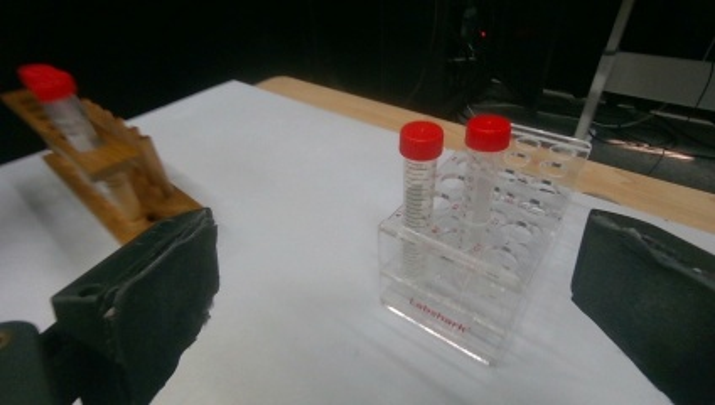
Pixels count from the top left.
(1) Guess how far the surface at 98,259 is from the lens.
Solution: 0.30 m.
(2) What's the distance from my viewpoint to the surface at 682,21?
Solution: 1.40 m.
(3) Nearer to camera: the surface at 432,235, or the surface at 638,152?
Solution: The surface at 432,235.
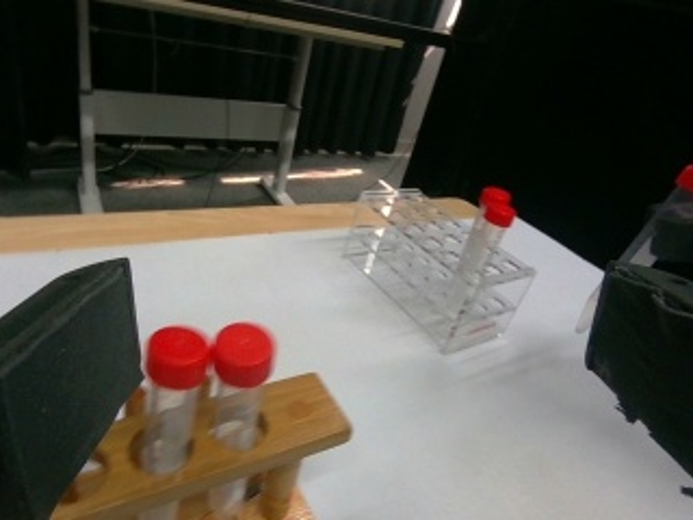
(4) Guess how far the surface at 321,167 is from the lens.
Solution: 2.41 m.
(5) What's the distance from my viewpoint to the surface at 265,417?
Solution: 0.19 m.
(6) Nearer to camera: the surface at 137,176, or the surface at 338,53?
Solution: The surface at 137,176.
